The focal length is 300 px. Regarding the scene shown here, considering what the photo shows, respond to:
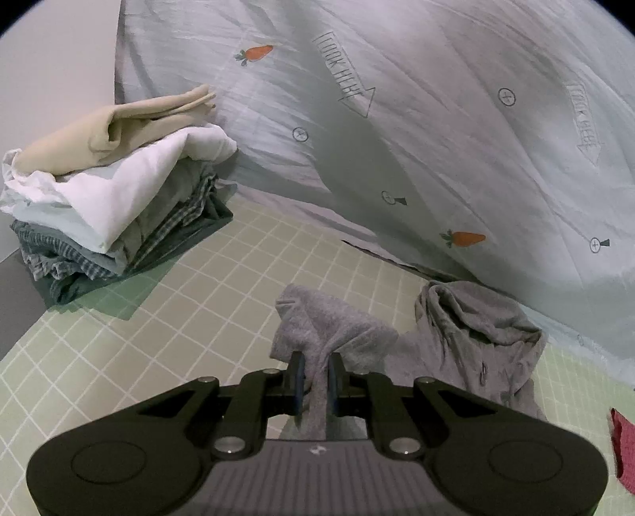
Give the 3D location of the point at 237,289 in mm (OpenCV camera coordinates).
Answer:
(-109, -2, 380)

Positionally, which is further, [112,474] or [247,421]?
[247,421]

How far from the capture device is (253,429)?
0.216ft

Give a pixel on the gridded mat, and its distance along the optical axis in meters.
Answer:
(222, 286), 0.376 meters

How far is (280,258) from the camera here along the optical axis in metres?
0.45

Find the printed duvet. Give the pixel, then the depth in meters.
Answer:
(397,118), 0.371 meters

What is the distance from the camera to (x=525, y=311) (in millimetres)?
492

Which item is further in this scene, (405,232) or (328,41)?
(405,232)

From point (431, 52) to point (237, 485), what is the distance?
0.49 metres

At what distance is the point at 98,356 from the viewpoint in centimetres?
24.9

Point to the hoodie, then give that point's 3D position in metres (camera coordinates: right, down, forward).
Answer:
(472, 345), at (0.213, 0.077, 0.372)

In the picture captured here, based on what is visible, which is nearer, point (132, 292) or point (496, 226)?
point (132, 292)

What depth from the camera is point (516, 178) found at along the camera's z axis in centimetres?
36.3

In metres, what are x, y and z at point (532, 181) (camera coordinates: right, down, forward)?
(0.335, -0.172, 0.356)

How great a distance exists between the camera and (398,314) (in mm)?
428

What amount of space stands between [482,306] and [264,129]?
49.0 centimetres

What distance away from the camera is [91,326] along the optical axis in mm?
269

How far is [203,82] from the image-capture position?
415 millimetres

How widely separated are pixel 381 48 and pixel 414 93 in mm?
85

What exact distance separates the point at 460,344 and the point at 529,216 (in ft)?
0.79
